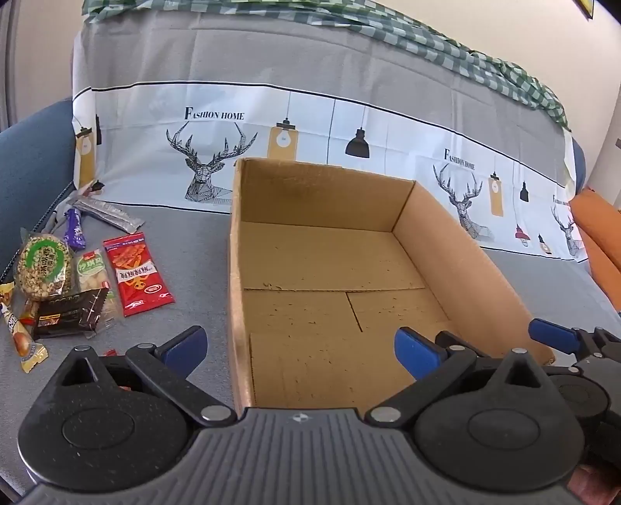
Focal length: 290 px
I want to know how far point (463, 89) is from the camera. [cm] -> 59.8 centimetres.
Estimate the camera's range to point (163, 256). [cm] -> 37.0 centimetres.
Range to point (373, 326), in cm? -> 32.7 centimetres.
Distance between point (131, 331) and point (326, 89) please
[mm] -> 575 millimetres.
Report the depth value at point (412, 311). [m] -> 0.356 metres.
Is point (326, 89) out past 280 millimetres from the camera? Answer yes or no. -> Yes.
